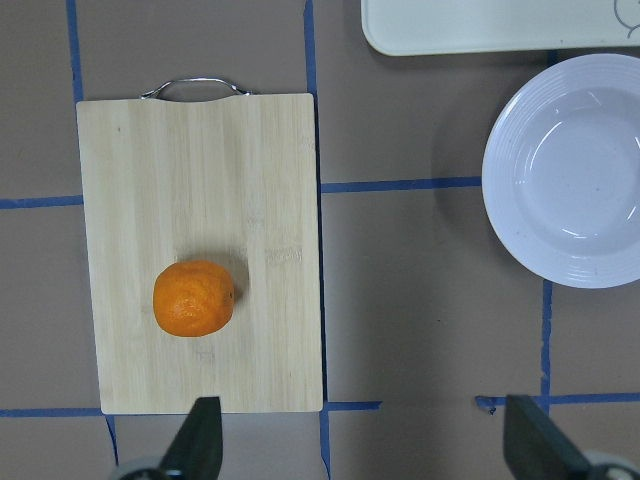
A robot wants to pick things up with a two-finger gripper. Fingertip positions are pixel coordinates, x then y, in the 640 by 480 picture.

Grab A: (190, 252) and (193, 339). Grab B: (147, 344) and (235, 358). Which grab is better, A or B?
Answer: A

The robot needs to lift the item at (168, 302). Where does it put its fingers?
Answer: [[152, 290], [242, 302]]

